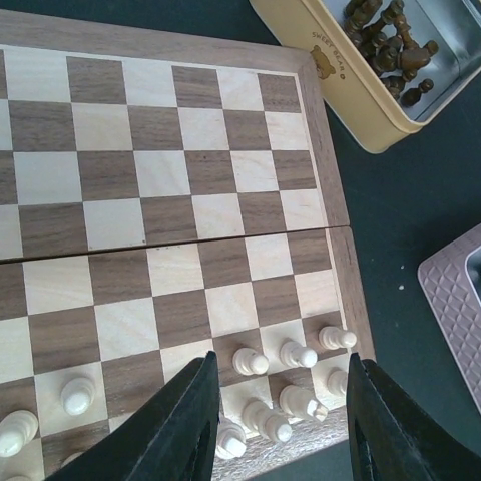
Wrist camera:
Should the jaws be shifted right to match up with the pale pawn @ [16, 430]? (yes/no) no
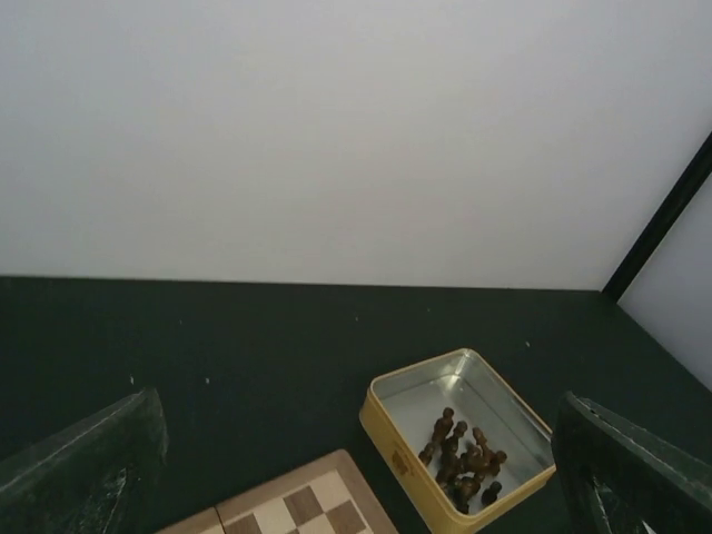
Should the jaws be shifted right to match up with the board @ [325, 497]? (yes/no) no
